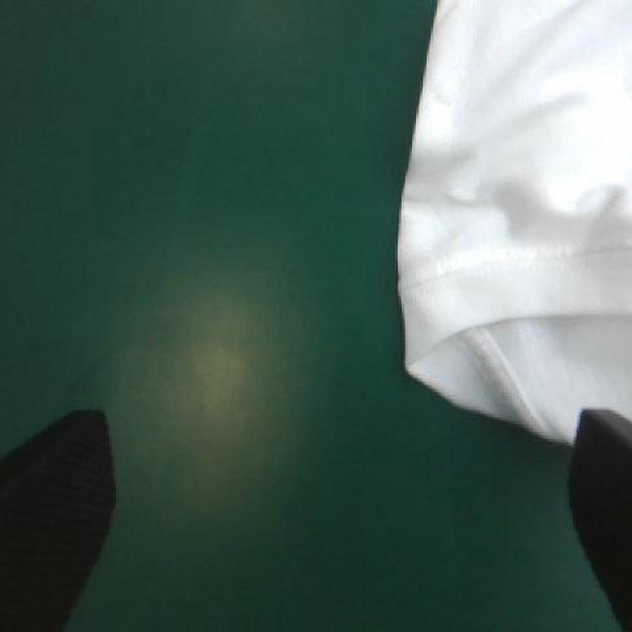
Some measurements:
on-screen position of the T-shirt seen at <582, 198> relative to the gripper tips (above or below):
above
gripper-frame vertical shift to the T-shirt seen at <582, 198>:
up 1 inch
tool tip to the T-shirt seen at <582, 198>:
5 inches
